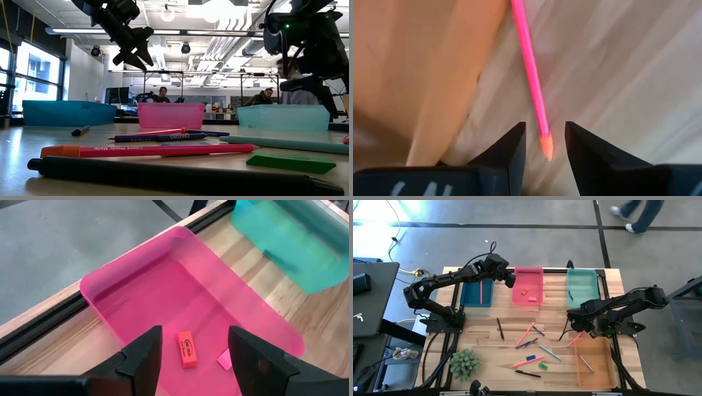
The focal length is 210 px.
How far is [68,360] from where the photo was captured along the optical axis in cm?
26.3

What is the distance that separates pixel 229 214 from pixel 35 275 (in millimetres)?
1220

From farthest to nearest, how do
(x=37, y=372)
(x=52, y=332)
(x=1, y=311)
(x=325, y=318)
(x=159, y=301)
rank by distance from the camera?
(x=1, y=311), (x=325, y=318), (x=159, y=301), (x=52, y=332), (x=37, y=372)

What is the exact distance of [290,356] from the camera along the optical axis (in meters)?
0.07

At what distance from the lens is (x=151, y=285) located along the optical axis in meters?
0.34

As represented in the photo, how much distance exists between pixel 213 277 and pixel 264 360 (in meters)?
0.28

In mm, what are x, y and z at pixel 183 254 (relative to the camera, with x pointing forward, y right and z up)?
(359, 16, 76)

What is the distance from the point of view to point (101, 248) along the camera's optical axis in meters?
1.41

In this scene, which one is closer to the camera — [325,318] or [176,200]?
[325,318]

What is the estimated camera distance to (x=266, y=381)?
2.75 inches

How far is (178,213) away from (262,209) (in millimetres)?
1340

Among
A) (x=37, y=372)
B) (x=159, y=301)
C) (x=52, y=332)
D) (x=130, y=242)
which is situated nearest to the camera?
(x=37, y=372)

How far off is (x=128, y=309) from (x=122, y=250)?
1.21 meters

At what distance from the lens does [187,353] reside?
293 mm

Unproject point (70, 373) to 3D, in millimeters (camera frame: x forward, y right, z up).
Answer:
(257, -130, -95)

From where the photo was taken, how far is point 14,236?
51.80 inches

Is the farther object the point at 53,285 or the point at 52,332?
the point at 53,285

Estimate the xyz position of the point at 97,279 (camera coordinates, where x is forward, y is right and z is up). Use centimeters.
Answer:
(27.9, -10.3, 2.5)

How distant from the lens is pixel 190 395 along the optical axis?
0.897 feet

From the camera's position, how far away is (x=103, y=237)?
1.46 m

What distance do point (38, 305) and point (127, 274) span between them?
0.13 metres

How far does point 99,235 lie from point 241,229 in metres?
1.25

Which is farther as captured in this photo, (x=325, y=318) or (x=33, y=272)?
(x=33, y=272)
